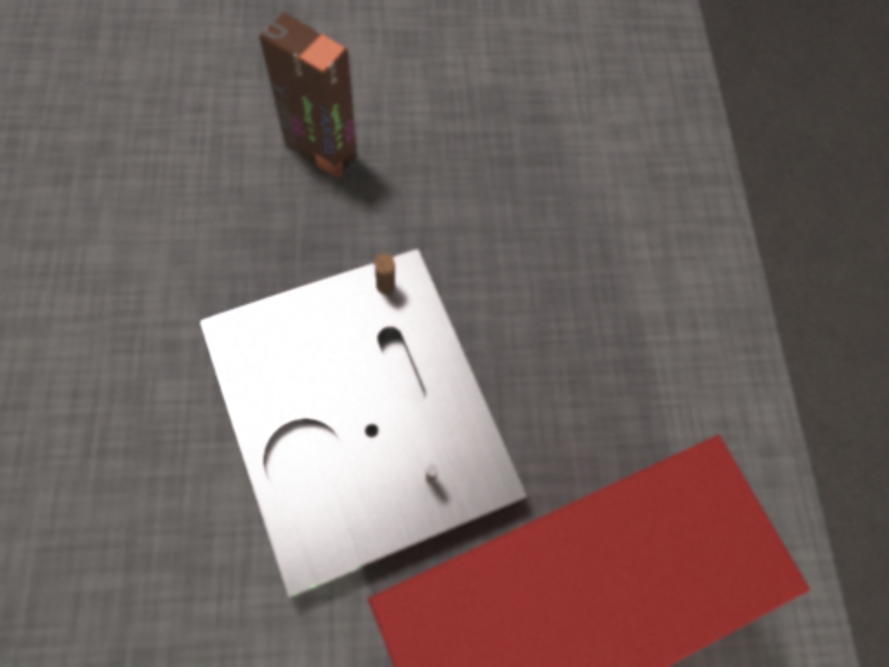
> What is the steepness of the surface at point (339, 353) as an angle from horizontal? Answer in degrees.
0 degrees
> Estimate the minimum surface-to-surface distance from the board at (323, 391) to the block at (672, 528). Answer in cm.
1 centimetre
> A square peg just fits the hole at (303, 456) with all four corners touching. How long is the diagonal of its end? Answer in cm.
3 centimetres
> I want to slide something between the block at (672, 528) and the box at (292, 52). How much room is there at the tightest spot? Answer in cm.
18 centimetres
